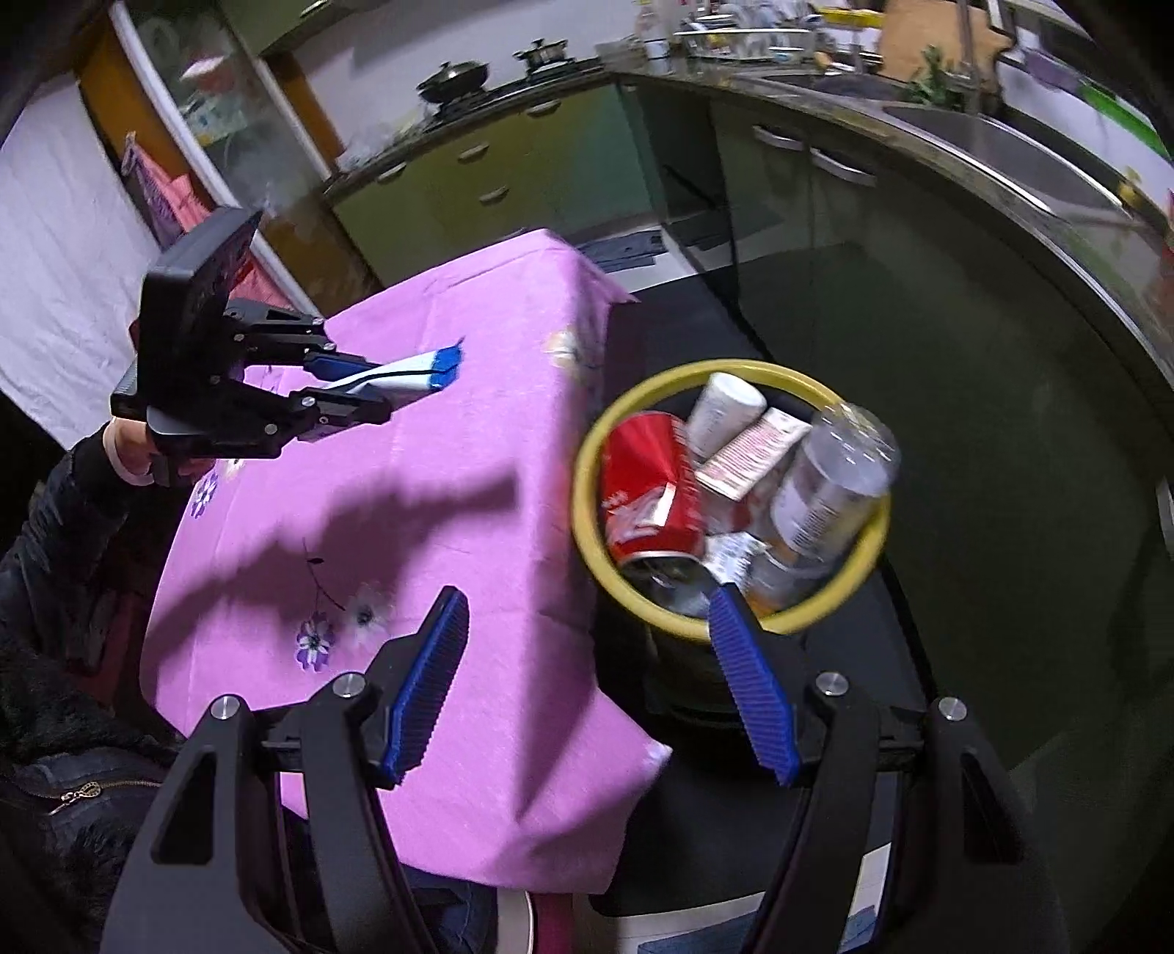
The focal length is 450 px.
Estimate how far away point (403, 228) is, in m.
1.587
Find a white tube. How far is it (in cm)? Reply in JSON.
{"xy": [723, 412], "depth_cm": 33.1}
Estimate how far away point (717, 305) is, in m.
1.382
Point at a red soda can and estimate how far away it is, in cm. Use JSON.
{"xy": [650, 489], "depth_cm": 29.3}
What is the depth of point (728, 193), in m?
0.885
